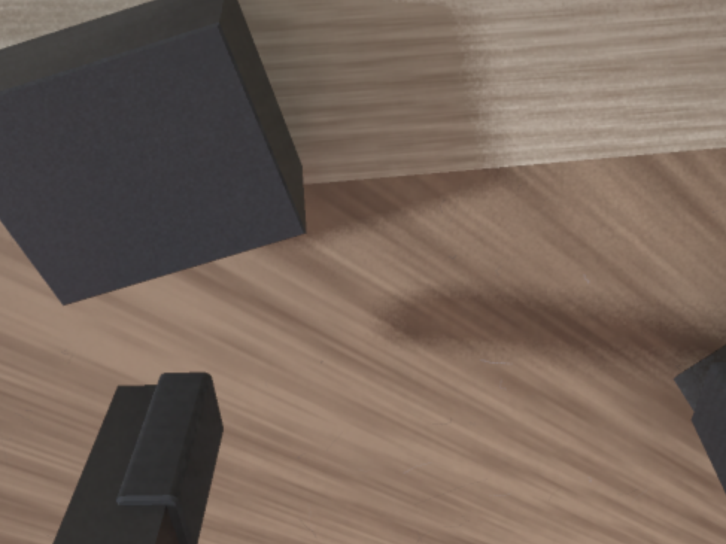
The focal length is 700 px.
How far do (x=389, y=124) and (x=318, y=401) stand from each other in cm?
7.4

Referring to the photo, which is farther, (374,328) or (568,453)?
(568,453)

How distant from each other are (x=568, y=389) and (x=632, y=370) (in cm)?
1.7

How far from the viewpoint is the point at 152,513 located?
100mm

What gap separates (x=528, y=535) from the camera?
0.217 m

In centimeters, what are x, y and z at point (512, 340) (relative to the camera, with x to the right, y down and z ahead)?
(3.6, 1.6, 16.7)

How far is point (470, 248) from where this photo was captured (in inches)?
5.87

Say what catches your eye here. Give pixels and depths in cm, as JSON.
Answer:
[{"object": "block", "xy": [128, 143], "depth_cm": 10.1}]

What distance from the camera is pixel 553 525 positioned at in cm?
21.5

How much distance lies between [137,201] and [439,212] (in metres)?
0.061

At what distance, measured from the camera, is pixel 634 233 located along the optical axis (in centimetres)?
15.1

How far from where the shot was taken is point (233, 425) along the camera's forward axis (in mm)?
174

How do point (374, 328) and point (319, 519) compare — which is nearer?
point (374, 328)

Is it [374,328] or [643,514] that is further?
[643,514]

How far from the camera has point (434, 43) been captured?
0.122 meters

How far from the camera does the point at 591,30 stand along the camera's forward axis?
123 mm

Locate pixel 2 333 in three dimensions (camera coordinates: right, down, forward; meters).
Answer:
(-0.075, 0.013, 0.150)

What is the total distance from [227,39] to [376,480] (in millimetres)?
134
